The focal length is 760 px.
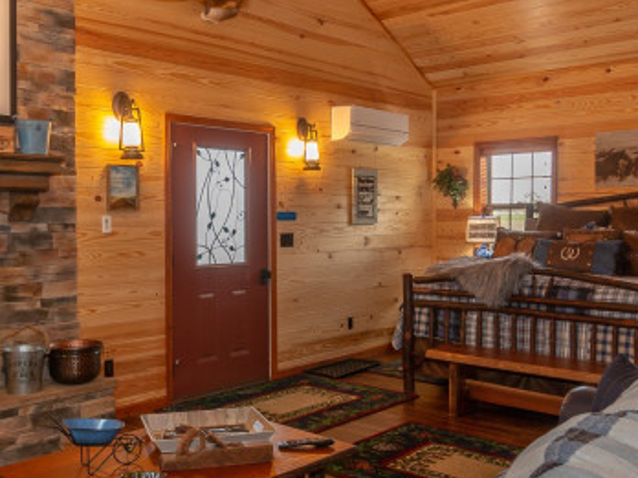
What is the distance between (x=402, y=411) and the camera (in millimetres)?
5141

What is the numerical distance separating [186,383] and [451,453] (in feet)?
6.77

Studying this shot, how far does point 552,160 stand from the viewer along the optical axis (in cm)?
744

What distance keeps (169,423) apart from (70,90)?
253 centimetres

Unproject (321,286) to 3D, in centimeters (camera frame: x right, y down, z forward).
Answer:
(1, 43, 667)

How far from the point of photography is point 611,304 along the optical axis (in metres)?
4.69

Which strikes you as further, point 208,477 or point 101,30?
point 101,30

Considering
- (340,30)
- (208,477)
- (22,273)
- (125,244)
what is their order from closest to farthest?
(208,477) → (22,273) → (125,244) → (340,30)

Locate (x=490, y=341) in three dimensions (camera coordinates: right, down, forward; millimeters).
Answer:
(1129, 701, 5234)

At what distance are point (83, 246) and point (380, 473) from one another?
229cm

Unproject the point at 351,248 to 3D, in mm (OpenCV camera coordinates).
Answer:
(269, 95, 7012)

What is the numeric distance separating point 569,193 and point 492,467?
12.9 feet

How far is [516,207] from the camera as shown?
769 cm

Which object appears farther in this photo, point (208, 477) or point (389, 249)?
point (389, 249)

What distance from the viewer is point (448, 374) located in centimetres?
519

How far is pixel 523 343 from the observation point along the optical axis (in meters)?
5.09

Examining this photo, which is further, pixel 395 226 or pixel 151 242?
pixel 395 226

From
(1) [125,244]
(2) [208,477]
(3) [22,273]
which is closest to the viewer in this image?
(2) [208,477]

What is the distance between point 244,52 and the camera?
5.93 metres

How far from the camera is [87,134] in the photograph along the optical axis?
4.71 metres

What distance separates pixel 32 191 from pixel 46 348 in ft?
3.02

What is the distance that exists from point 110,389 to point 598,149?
4.92m

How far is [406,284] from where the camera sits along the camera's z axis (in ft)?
18.0
